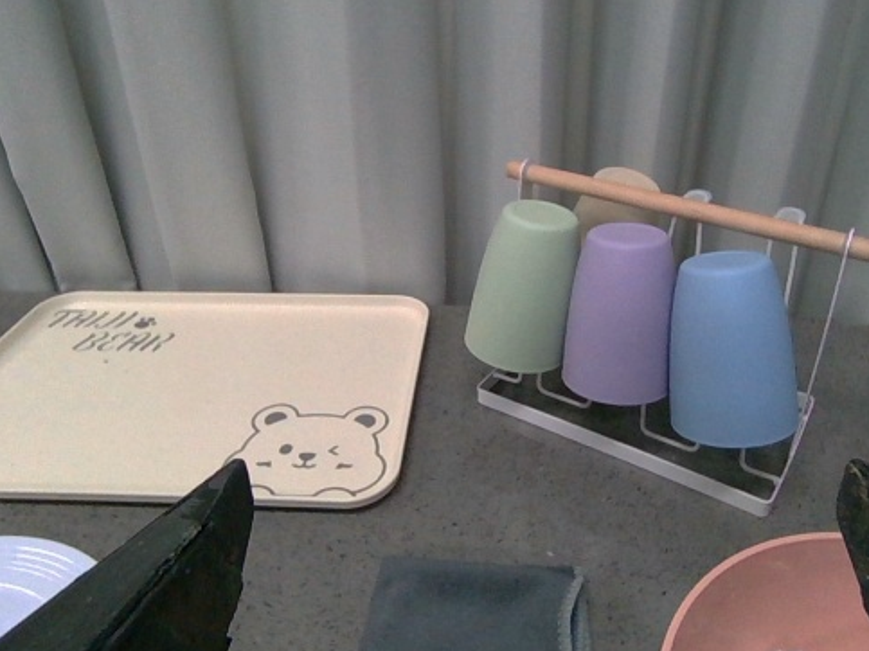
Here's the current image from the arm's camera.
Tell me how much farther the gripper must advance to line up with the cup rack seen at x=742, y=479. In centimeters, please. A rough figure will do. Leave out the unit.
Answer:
29
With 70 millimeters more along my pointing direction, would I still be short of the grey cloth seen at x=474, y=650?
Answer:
Yes.
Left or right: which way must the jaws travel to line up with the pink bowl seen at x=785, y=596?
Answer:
right
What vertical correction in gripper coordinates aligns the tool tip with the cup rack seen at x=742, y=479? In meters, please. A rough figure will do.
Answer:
down 0.27
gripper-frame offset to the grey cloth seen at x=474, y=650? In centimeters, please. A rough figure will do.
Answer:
left 1, then down 27, then forward 16
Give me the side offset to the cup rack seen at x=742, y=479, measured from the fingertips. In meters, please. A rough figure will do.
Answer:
right 0.18
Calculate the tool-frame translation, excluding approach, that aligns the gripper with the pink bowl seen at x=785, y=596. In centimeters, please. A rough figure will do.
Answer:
right 14, then down 21
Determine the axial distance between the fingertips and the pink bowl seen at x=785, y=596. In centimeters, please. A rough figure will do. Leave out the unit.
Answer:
15
